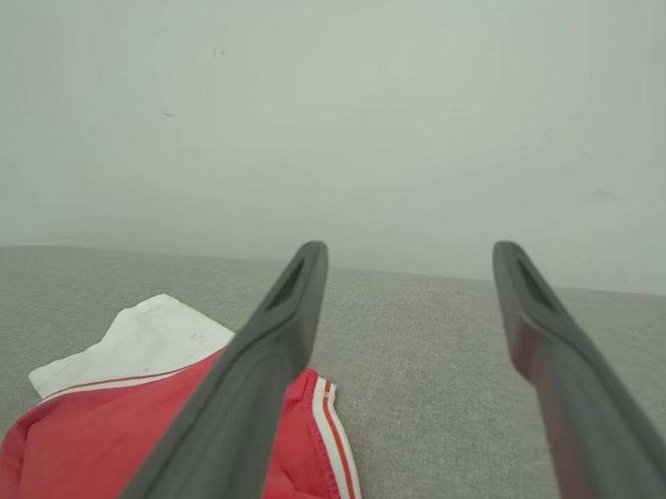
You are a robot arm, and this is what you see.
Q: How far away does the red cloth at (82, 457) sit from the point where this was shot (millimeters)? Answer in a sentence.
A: Along the camera's viewing axis, the red cloth at (82, 457) is 250 millimeters out.
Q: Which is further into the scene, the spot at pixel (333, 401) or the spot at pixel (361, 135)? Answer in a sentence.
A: Measured from the camera, the farther of the spot at pixel (333, 401) and the spot at pixel (361, 135) is the spot at pixel (361, 135).
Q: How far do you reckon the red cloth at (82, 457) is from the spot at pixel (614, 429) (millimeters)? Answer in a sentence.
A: The 3D distance between the red cloth at (82, 457) and the spot at pixel (614, 429) comes to 274 millimeters.
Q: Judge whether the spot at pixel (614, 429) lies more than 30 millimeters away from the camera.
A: Yes.
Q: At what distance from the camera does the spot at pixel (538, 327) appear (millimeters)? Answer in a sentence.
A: The spot at pixel (538, 327) lies at roughly 75 millimeters from the camera.
